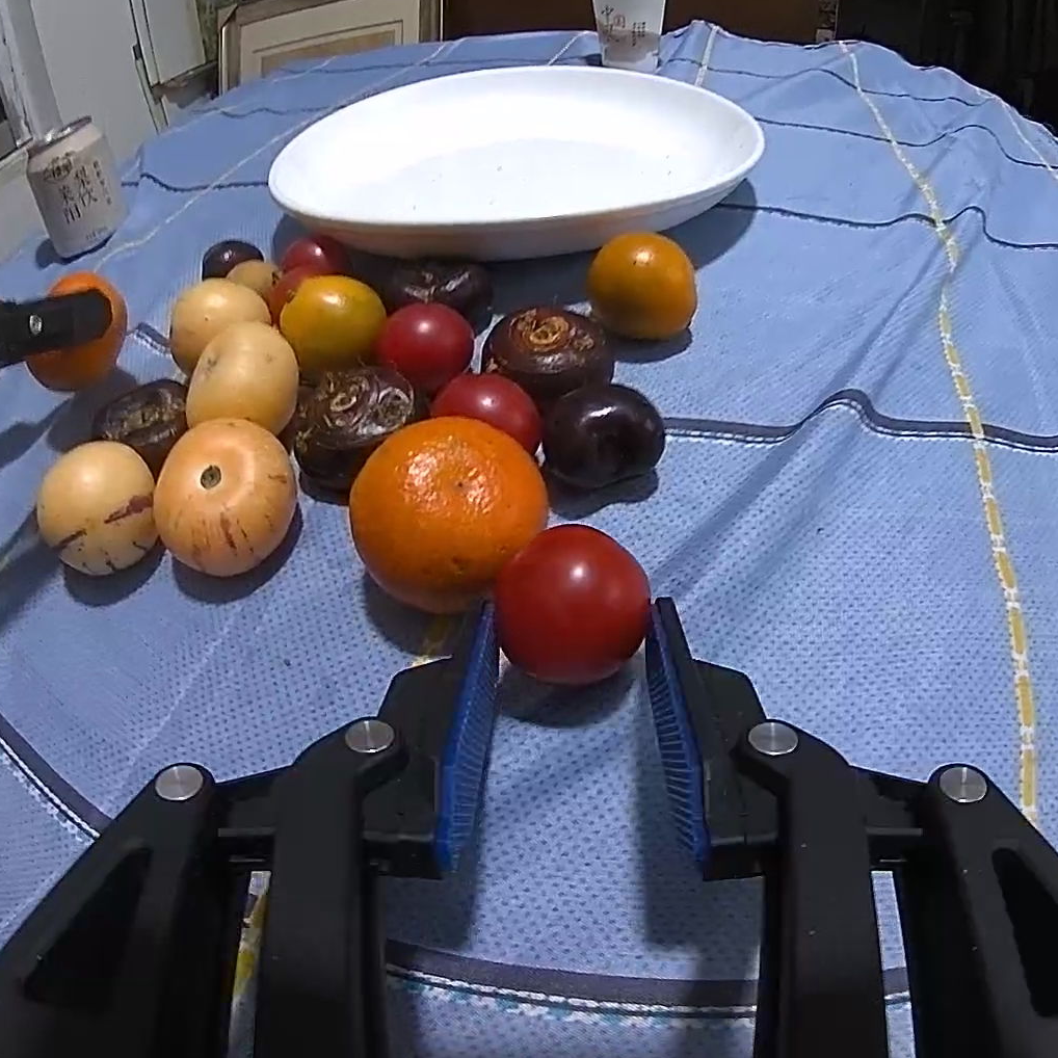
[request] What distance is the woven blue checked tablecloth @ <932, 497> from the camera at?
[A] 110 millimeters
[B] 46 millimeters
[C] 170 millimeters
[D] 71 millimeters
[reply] [C] 170 millimeters
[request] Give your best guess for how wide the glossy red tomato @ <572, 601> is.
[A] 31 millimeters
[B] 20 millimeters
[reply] [A] 31 millimeters
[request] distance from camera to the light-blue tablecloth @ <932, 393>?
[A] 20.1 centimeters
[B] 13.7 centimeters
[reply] [A] 20.1 centimeters
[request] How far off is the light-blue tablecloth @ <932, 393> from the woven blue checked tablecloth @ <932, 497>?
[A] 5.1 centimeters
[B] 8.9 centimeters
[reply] [A] 5.1 centimeters
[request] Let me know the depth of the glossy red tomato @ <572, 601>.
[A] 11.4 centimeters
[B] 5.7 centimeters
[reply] [A] 11.4 centimeters
